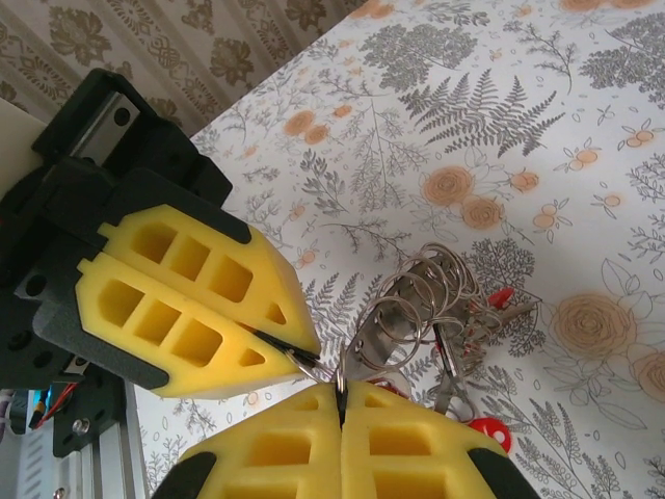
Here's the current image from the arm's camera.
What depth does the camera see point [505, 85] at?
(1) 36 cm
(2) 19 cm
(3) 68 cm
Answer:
1
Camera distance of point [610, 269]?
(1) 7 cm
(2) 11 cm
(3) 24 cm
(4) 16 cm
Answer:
3
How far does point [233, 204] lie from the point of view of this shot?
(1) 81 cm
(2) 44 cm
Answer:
2
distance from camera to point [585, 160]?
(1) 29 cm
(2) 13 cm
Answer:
1
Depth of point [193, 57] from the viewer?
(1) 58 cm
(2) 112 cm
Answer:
1
